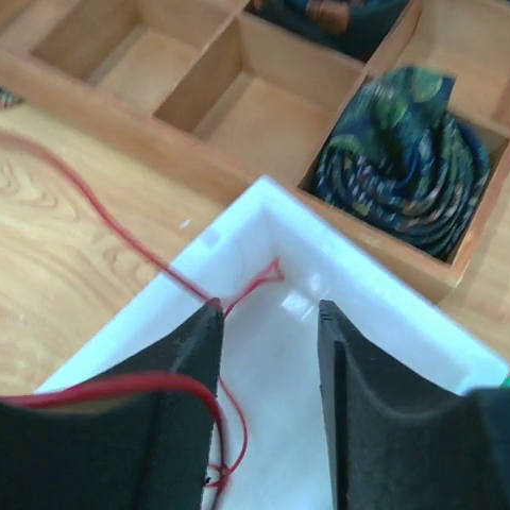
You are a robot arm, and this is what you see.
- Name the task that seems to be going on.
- Possibly handling a red cord
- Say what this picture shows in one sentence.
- A close-up view past a dark gripper shows a white tray with a red cord in it, next to a wooden compartment box holding folded patterned fabric.
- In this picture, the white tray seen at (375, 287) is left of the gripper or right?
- right
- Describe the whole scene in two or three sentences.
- A dark two-fingered gripper reaches over a white tray on a light wooden surface, with a thin red cord running across the view and into the tray. Behind the tray is a wooden organizer divided into compartments. One compartment holds a bundled dark cloth with a blue and green pattern, another holds a dark item only partly in view, and others are empty.
